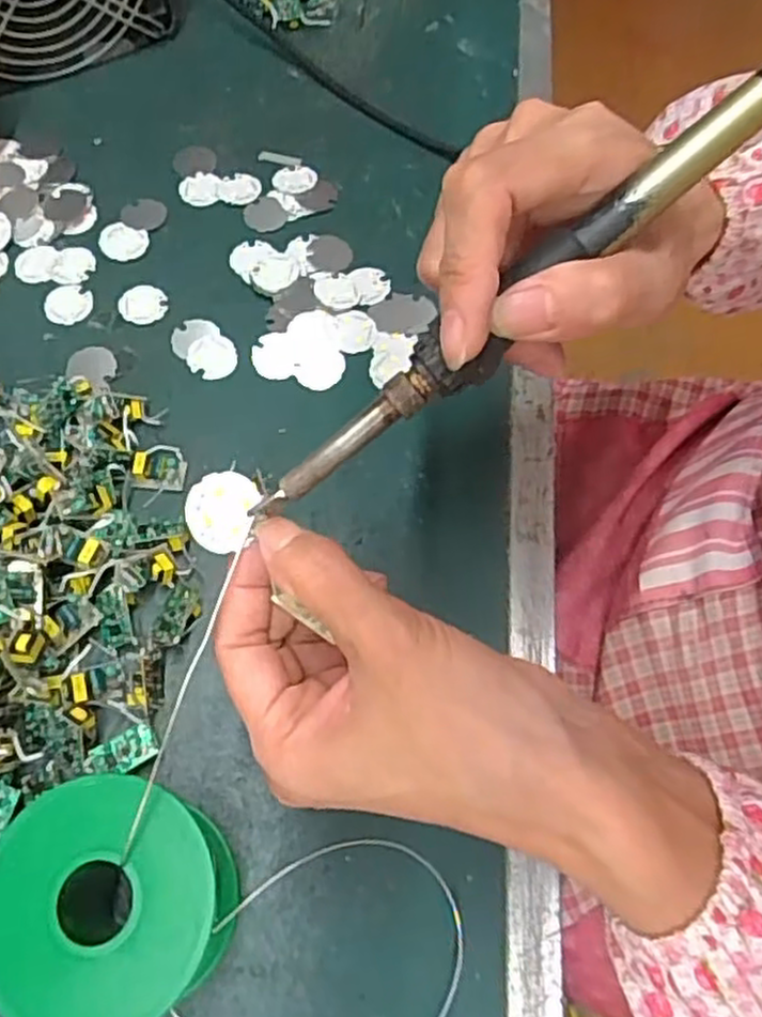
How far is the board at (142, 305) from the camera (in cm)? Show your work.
Edge pixels: (117, 305), (168, 305)
Real size ≈ 2.7 cm
Size in the image = 168 − 117 = 51 px
Focal length ≈ 800 px
Depth = focal length × real size / size in the image = 800 × 2.7 / 51 = 42.4 cm
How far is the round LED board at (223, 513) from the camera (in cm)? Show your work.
Edge pixels: (224, 471), (224, 556)
Real size ≈ 2.6 cm
Size in the image = 556 − 471 = 85 px
Depth = focal length × real size / size in the image = 800 × 2.6 / 85 = 24.5 cm
